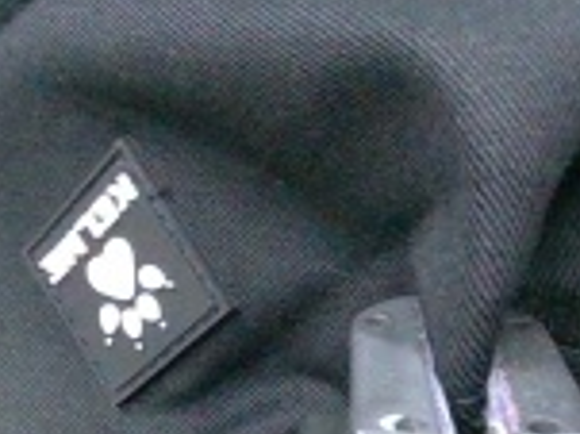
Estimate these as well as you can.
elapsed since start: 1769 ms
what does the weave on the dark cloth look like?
It has fine diagonal ribbing, like a twill.
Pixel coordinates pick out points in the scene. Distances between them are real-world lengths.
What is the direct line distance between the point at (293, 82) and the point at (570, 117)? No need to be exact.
32 millimeters
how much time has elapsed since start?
1769 ms
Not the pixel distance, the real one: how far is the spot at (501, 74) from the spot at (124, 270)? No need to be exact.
54 millimeters
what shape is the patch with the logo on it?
Rectangular, sitting at a tilt
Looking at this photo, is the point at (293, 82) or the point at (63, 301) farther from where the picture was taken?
the point at (63, 301)
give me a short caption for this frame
Gripper at black fabric with a logo patch
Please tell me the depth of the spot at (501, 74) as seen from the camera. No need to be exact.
93 millimeters
